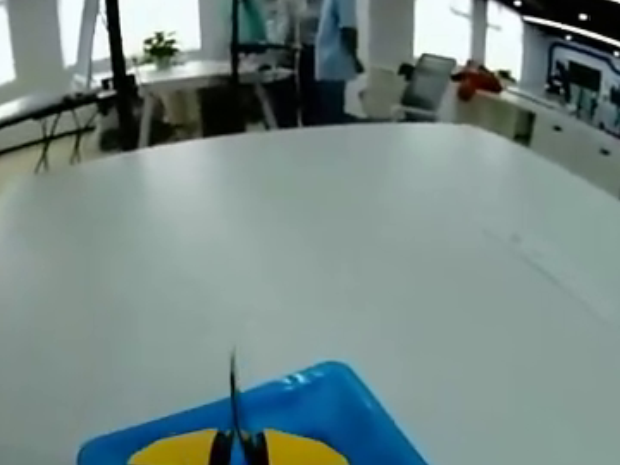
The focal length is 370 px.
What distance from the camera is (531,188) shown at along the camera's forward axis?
0.568 meters

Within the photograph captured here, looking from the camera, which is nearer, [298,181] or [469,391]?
[469,391]

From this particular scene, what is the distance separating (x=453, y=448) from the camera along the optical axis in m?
0.172

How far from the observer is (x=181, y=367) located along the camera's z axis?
20.6 cm

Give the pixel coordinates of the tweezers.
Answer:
(235, 391)

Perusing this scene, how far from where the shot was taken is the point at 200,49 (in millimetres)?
3658

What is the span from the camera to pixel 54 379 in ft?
0.579

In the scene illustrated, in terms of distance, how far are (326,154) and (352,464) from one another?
1.642 ft

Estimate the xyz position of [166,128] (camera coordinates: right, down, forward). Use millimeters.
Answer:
(-1035, -790, 2476)

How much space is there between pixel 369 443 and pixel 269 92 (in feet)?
7.193

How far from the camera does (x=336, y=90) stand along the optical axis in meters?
2.042

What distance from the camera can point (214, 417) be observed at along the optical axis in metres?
0.132

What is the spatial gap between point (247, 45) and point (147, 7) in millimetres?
2636

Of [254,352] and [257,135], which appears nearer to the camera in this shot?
[254,352]

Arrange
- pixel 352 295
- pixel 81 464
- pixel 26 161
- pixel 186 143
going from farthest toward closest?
pixel 26 161 > pixel 186 143 > pixel 352 295 > pixel 81 464

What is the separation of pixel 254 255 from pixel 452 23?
5600mm

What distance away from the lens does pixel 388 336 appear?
248 mm

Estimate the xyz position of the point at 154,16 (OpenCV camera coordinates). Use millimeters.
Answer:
(-1568, -2425, 3232)
